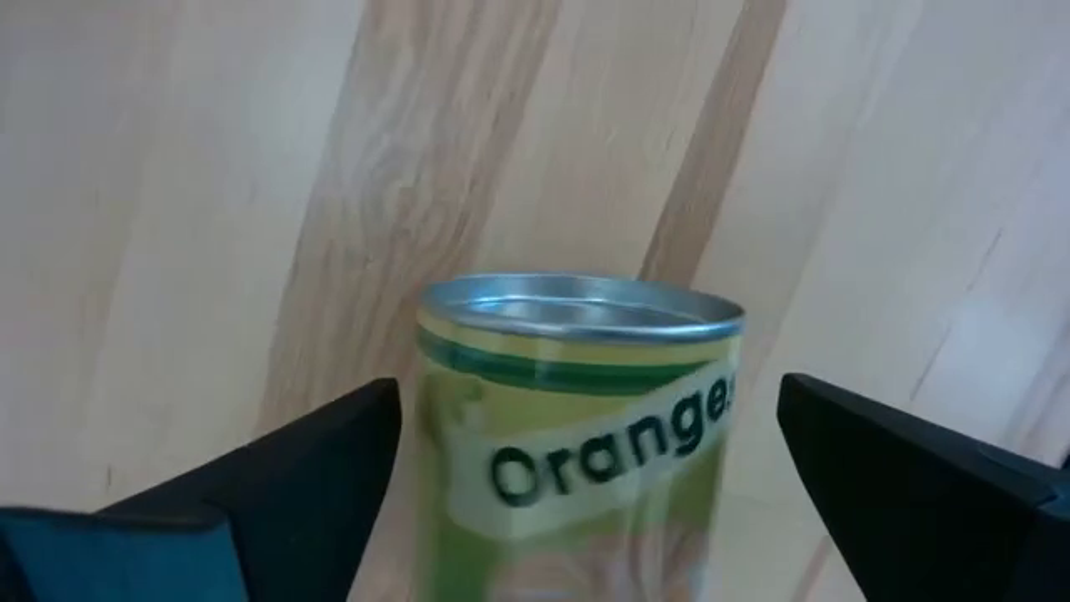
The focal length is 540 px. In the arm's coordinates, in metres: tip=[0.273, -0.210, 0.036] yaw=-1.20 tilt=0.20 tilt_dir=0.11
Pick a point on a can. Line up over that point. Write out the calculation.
Can: pixel (577, 383)
Going straight down, the gripper lands at: (590, 400)
Gap right in the picture ≈ -0.005 m
Gap up in the picture ≈ 0.011 m
Picture right, in the arm's axes = (cos(yaw), sin(yaw)) = (cos(-1.20), sin(-1.20)) = (0.362, -0.932)
Picture up, in the arm's axes = (-sin(yaw), cos(yaw)) = (0.932, 0.362)
Move = gap right × picture right + gap up × picture up = -0.005 × (0.362, -0.932) + 0.011 × (0.932, 0.362) = (0.008, 0.009) m
Target = tip + move = (0.273, -0.210) + (0.008, 0.009) = (0.281, -0.201) m
Distance to move = √(0.008² + 0.009²) = 0.012 m
Lined up before moving (within 0.02 m)? 0.012 < 0.02, so yes
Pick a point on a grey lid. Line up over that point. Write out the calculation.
Grey lid: pixel (552, 303)
Going straight down, the gripper lands at: (590, 400)
Gap right in the picture ≈ -0.006 m
Gap up in the picture ≈ 0.015 m
Picture right, in the arm's axes = (cos(yaw), sin(yaw)) = (cos(-1.20), sin(-1.20)) = (0.362, -0.932)
Picture up, in the arm's axes = (-sin(yaw), cos(yaw)) = (0.932, 0.362)
Move = gap right × picture right + gap up × picture up = -0.006 × (0.362, -0.932) + 0.015 × (0.932, 0.362) = (0.012, 0.011) m
Target = tip + move = (0.273, -0.210) + (0.012, 0.011) = (0.285, -0.199) m
Distance to move = √(0.012² + 0.011²) = 0.016 m
Lined up before moving (within 0.02 m)? 0.016 < 0.02, so yes
